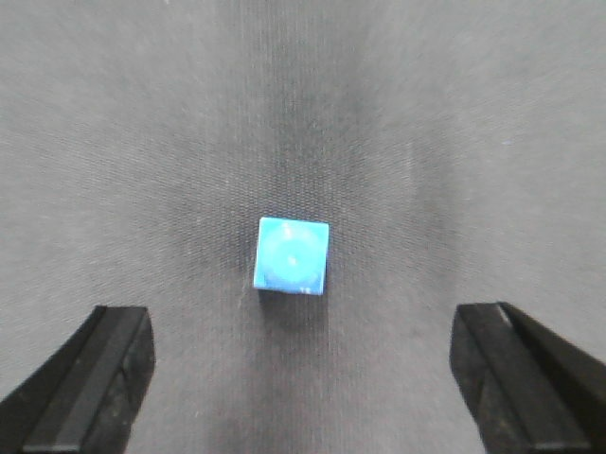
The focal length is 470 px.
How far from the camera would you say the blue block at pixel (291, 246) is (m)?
0.217
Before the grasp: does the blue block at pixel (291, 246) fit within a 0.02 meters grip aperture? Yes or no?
no
